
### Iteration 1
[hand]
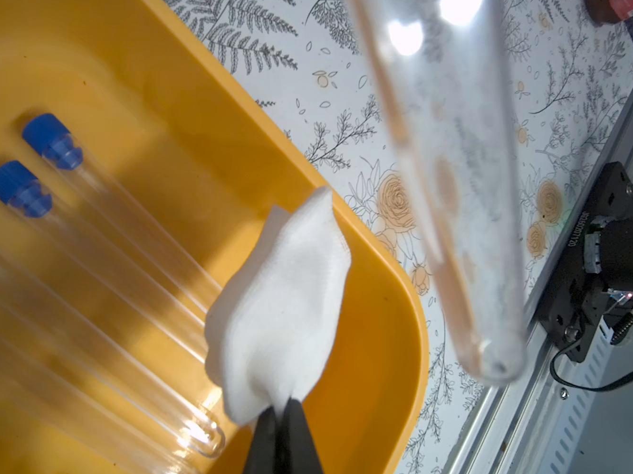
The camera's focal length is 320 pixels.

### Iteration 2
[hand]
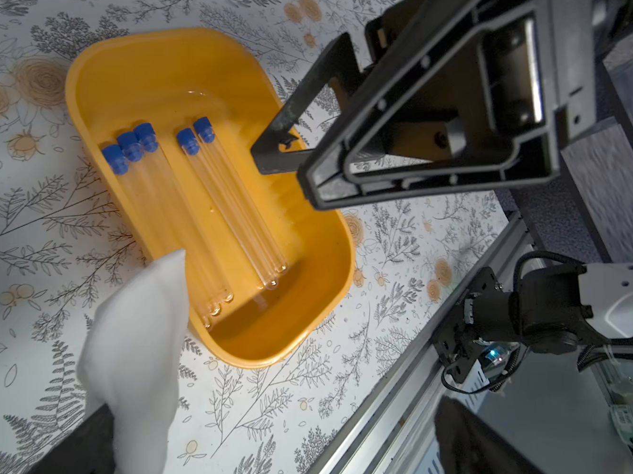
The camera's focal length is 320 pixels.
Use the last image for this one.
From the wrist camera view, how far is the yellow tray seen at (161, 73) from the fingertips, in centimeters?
The distance from the fingertips to the yellow tray seen at (161, 73) is 27.0 cm.

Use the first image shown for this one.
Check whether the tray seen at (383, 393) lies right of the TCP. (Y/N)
Y.

